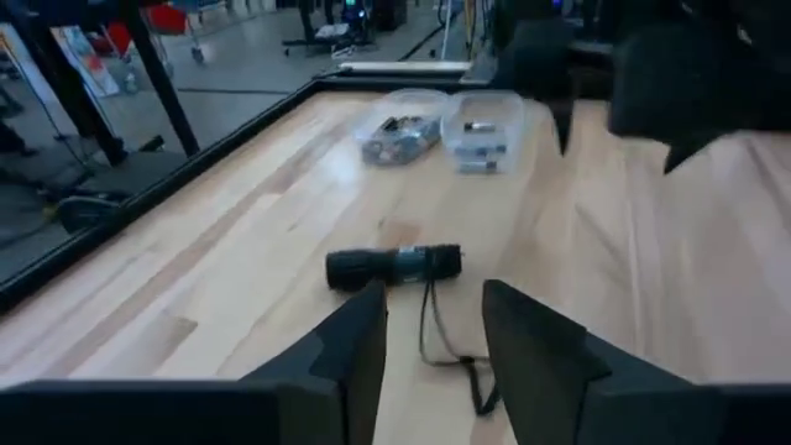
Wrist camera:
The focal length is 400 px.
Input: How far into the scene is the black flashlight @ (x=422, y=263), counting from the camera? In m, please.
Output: The black flashlight @ (x=422, y=263) sits 0.328m from the camera.
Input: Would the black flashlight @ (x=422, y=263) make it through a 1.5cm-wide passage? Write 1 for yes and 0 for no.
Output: 0
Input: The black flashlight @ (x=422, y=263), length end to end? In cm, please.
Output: In real life, the black flashlight @ (x=422, y=263) is about 10.9cm long.
